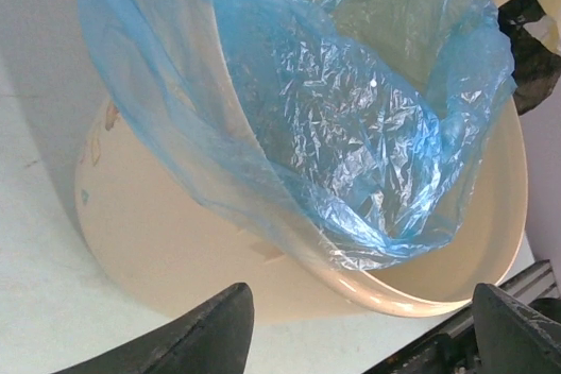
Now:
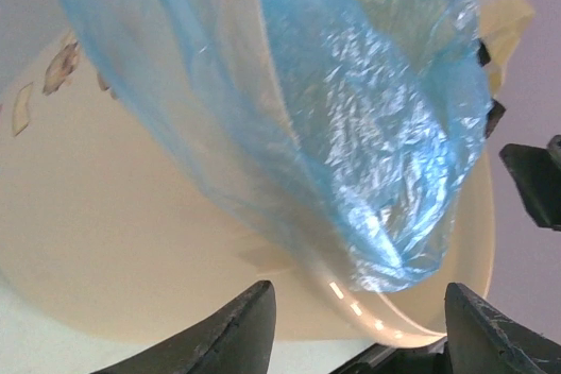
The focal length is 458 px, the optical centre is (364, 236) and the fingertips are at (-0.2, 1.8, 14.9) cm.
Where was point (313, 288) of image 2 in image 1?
[307, 270]
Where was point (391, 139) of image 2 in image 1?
[363, 132]
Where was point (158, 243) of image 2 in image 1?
[196, 242]
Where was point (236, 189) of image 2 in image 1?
[220, 196]
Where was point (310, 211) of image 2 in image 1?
[282, 208]
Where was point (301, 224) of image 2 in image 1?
[277, 219]
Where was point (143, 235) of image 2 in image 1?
[184, 236]
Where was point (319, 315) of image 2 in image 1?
[324, 292]
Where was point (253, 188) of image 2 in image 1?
[232, 194]
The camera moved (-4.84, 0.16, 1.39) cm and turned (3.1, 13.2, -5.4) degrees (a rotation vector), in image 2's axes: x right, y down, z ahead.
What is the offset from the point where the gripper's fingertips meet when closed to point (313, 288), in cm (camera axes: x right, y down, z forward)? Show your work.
Same point in image 1: (307, 270)
Lens distortion: small
Corrected for the turn = (307, 270) rotated by (-3.1, -13.2, 5.4) degrees = (190, 287)
Parallax in x = 190 − 313 = -123 px
Pixels from centre = 190 − 364 = -174 px
Depth = (focal length × move right − pixels from centre × move ahead) ÷ parallax = (458 × (-4.84) − (-174) × 1.39) ÷ (-123) = (-2216.72 − (-241.86)) ÷ (-123) = -1974.86 ÷ (-123) = 16.1 cm
Right of the camera = (x − centre x) × depth ÷ focal length = (313 − 364) × 16.1 ÷ 458 = -1.8 cm
Down from the camera = (y − centre y) × depth ÷ focal length = (288 − 236) × 16.1 ÷ 458 = 1.8 cm
Offset = (right, down, depth) − fingertips = (-1.8, 1.8, 16.1) − (-0.2, 1.8, 14.9) = (-1.6, 0.0, 1.2) cm
Between the fingers? maybe
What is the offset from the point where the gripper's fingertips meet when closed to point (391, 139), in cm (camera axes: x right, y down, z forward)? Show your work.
Same point in image 1: (363, 132)
Lens distortion: small
Corrected for the turn = (363, 132) rotated by (-3.1, -13.2, 5.4) degrees = (265, 151)
Parallax in x = 265 − 391 = -126 px
Pixels from centre = 265 − 364 = -99 px
Depth = (focal length × move right − pixels from centre × move ahead) ÷ parallax = (458 × (-4.84) − (-99) × 1.39) ÷ (-126) = (-2216.72 − (-137.61)) ÷ (-126) = -2079.11 ÷ (-126) = 16.5 cm
Right of the camera = (x − centre x) × depth ÷ focal length = (391 − 364) × 16.5 ÷ 458 = 1.0 cm
Down from the camera = (y − centre y) × depth ÷ focal length = (139 − 236) × 16.5 ÷ 458 = -3.5 cm
Offset = (right, down, depth) − fingertips = (1.0, -3.5, 16.5) − (-0.2, 1.8, 14.9) = (1.2, -5.3, 1.6) cm
Between the fingers? no
